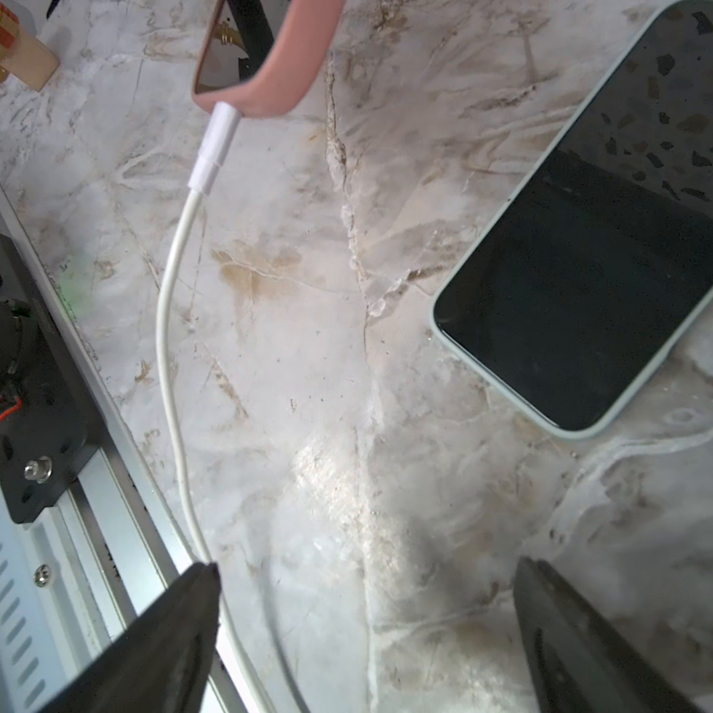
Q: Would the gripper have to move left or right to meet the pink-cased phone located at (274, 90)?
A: Left, judging by the image.
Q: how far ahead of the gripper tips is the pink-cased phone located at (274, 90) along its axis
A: That'd be 4.3 cm.
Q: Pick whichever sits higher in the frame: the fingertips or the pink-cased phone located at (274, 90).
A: In the frame, the pink-cased phone located at (274, 90) appears higher than the fingertips.
